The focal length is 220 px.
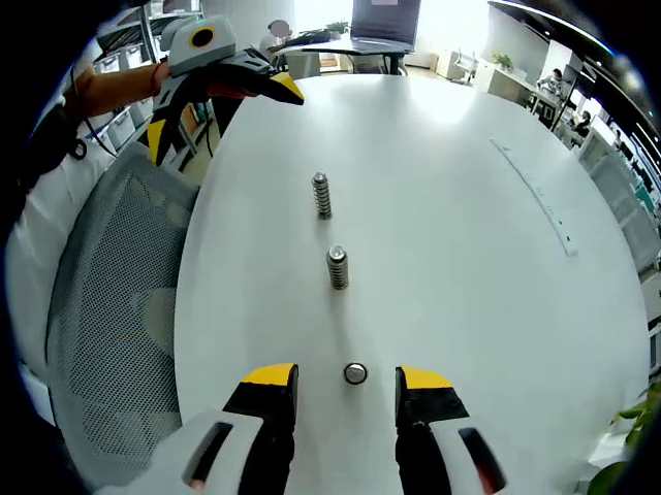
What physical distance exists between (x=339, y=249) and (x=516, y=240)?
24.9 cm

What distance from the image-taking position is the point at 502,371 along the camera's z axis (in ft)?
0.518

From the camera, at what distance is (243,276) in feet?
0.703

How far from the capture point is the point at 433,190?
10.23 inches

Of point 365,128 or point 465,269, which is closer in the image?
point 465,269

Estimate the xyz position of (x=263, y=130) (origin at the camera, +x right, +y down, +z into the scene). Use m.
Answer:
(-0.147, -0.258, 0.348)

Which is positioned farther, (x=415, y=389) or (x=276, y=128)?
(x=276, y=128)

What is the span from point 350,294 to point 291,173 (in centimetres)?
18.8

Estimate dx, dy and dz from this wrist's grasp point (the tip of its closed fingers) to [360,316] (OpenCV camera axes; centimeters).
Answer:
(1.5, -1.4, 6.8)

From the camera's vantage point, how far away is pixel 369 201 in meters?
0.252

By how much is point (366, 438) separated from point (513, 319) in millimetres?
195

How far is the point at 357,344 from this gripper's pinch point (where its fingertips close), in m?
0.059

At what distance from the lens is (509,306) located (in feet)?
0.615

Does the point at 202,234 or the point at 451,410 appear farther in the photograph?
the point at 202,234

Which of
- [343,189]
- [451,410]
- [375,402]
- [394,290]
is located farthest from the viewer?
[343,189]

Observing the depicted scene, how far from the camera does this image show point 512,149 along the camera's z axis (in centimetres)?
33.0

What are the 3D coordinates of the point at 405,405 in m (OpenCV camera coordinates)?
(0.025, 0.055, 0.070)

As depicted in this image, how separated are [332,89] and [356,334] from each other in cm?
58.0

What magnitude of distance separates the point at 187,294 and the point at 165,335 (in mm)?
69

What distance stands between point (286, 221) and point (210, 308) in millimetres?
131

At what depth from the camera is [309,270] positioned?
0.215 metres

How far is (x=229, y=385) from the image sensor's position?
0.166 meters

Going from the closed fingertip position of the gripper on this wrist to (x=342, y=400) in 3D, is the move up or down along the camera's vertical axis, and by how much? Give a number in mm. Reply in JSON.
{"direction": "down", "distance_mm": 55}

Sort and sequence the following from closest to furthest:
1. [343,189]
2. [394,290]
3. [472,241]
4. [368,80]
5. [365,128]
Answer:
1. [394,290]
2. [472,241]
3. [343,189]
4. [365,128]
5. [368,80]

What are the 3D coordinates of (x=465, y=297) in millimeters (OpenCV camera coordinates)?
(128, 35, 196)

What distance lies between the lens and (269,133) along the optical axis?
34.0 centimetres

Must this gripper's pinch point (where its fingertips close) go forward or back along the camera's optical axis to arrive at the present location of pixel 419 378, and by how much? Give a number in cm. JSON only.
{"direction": "back", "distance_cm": 3.9}
